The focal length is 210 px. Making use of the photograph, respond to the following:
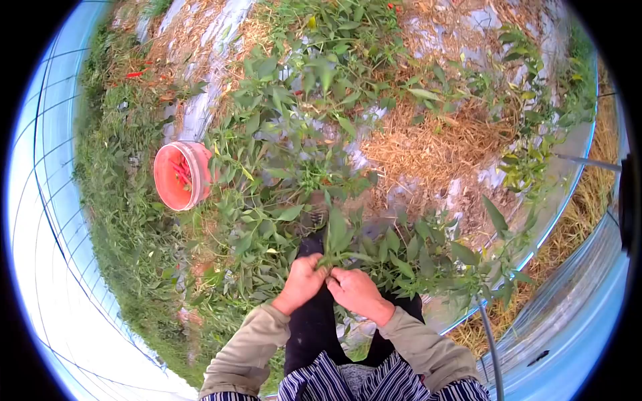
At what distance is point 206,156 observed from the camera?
0.75 metres

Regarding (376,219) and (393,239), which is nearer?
(393,239)

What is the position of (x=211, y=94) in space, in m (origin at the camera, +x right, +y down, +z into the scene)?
(-0.563, -0.567, 0.827)

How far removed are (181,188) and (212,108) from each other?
44.0cm

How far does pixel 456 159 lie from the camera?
67.3 centimetres

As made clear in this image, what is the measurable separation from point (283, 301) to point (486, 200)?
35.6 cm

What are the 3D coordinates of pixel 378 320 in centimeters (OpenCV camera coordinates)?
(9.2, 18.8, 28.7)

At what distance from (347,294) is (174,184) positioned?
0.94 m

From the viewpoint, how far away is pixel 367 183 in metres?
0.82

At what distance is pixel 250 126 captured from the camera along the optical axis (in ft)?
1.87

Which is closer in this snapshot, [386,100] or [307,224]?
[386,100]

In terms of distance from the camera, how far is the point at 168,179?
30.62 inches

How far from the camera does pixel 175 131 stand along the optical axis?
973mm

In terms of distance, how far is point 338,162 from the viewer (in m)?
0.77

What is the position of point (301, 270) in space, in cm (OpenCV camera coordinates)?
(-3.5, 11.3, 34.7)

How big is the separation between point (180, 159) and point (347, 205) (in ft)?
2.70

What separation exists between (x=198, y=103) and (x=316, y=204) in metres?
0.82

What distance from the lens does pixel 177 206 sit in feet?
2.52

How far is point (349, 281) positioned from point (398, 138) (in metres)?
0.61

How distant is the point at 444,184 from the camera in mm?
768

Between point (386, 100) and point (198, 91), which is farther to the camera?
point (198, 91)
